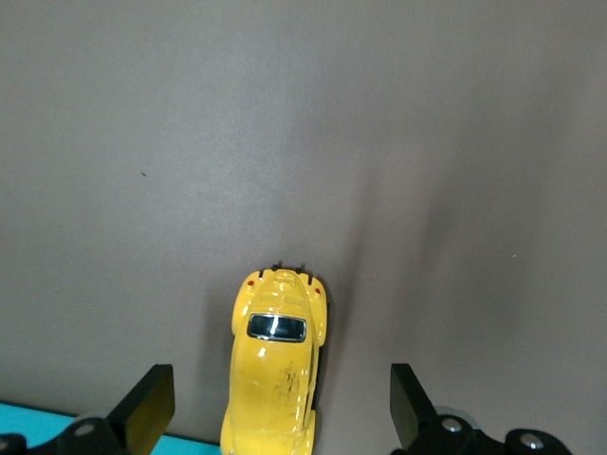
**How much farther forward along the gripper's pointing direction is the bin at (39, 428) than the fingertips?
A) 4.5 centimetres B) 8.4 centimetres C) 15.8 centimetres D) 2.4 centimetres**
D

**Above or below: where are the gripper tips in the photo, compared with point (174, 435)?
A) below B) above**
B

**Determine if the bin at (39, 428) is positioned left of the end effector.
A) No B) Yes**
B

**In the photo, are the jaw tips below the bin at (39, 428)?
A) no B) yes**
A

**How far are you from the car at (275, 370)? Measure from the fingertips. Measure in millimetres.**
5 millimetres

